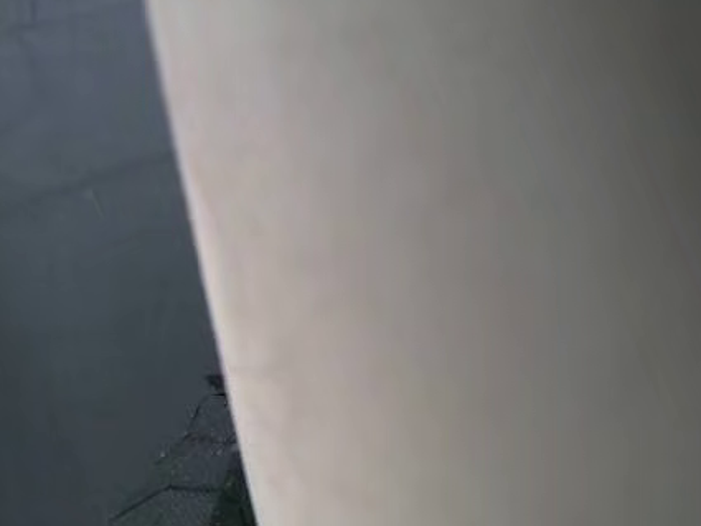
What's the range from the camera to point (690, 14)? Point (690, 14) is at a depth of 4.1 cm.
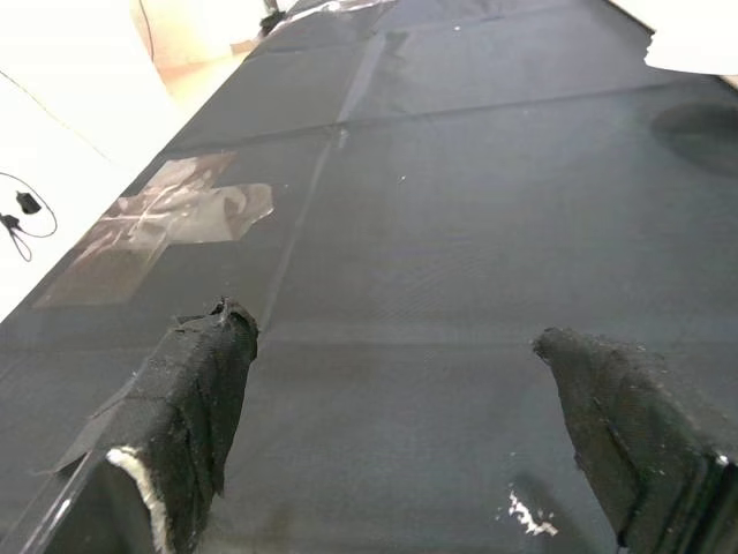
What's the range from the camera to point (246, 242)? Point (246, 242) is at a depth of 29.4 cm.
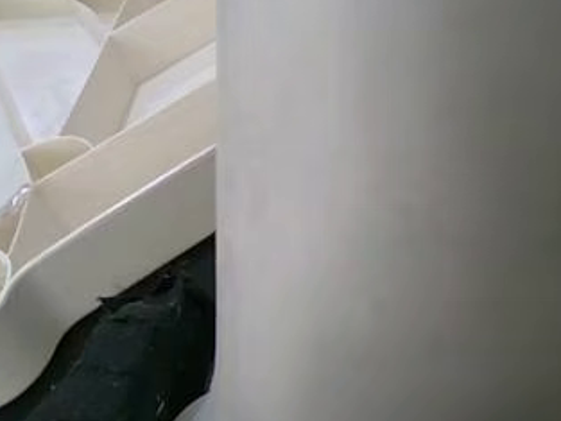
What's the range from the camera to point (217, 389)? Point (217, 389) is at a depth of 6.2 cm.
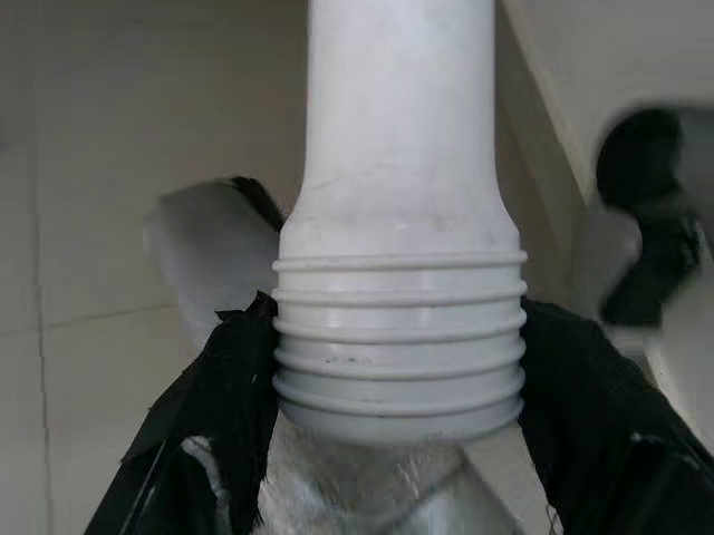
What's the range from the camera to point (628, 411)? Point (628, 411) is at a depth of 6.4 cm.
